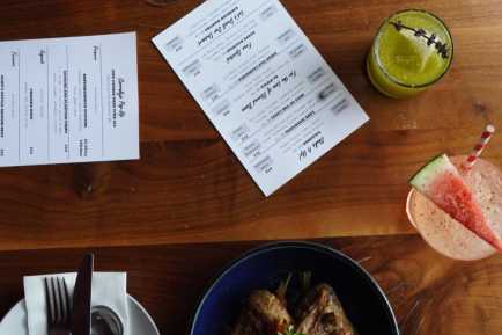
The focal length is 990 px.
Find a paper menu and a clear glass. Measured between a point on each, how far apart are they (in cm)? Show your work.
Paper menu: at (259, 81), depth ~ 104.3 cm
Clear glass: at (455, 231), depth ~ 100.6 cm
Gap across the image ~ 25.0 cm
Depth gap = 104.3 - 100.6 = 3.7 cm
Straight-line distance = sqrt(gap across the image**2 + depth gap**2) = sqrt(25.0**2 + 3.7**2) = 25.3 cm
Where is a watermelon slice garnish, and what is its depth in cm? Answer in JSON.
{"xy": [455, 198], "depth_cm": 97.3}
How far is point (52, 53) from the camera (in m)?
1.039
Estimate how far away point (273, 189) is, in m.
1.021
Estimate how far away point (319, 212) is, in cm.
102.0
